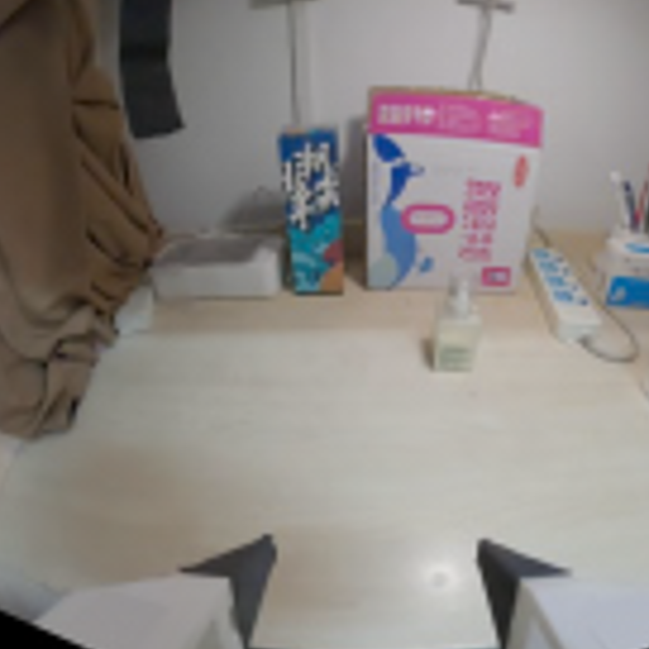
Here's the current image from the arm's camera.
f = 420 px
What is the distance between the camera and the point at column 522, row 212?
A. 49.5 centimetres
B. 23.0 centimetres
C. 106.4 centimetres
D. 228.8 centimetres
A
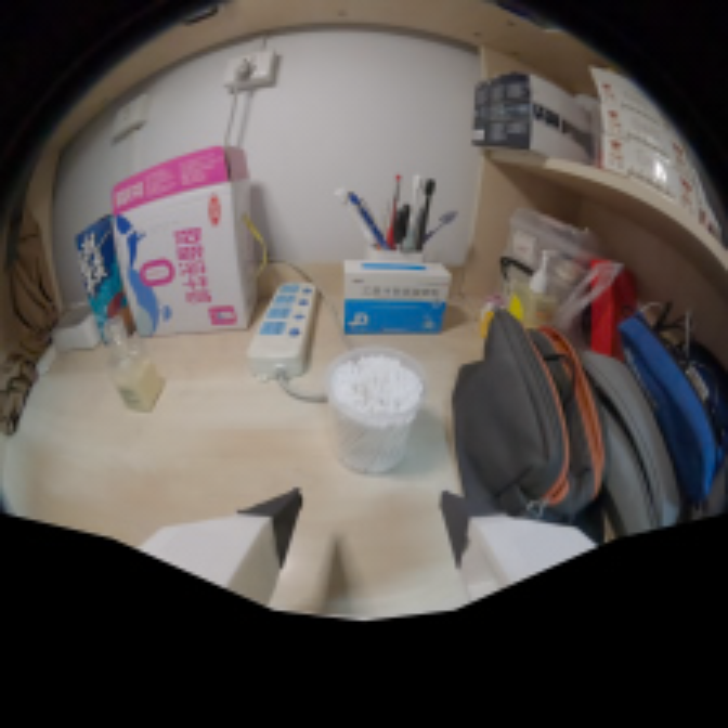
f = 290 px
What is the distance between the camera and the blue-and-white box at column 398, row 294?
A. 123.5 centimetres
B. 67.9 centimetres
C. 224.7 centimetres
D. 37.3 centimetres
D
